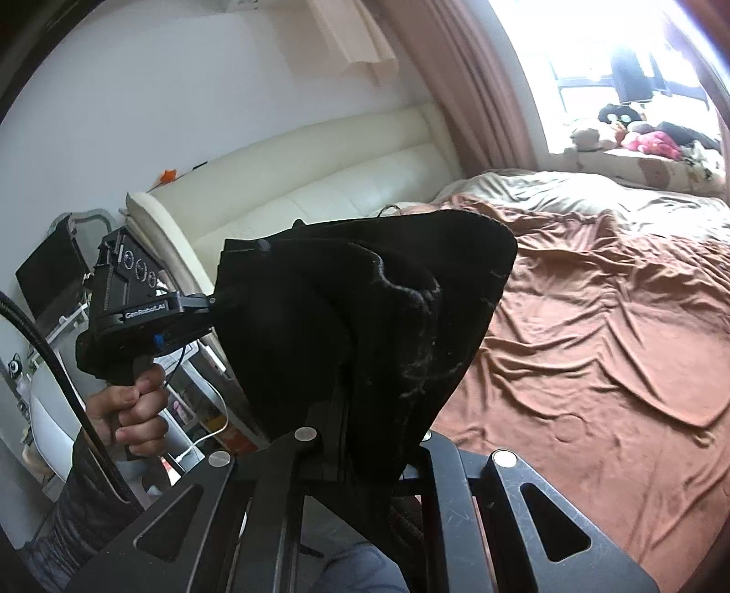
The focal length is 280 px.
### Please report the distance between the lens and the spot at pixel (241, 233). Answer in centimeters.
97.0

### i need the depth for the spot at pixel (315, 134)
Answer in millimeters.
1129

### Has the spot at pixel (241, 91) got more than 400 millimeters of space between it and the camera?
Yes.

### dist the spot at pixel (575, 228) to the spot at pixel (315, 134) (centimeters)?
112.4

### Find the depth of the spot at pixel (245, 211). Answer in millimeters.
986

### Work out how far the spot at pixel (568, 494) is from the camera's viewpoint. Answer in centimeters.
22.6

